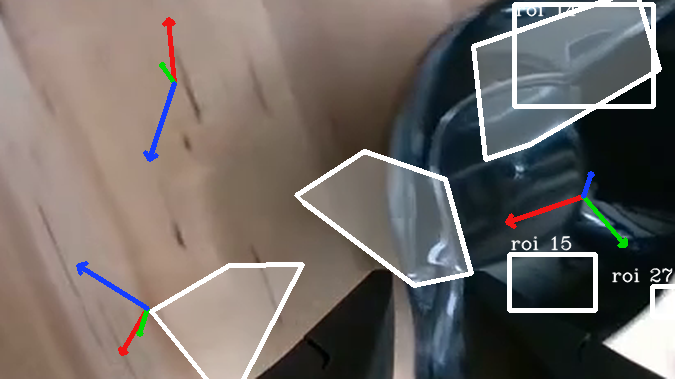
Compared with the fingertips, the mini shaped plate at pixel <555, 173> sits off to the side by 3.2 cm right.
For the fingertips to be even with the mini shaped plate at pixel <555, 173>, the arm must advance 3.0 cm.
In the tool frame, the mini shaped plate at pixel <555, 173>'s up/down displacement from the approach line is 1.6 cm up.
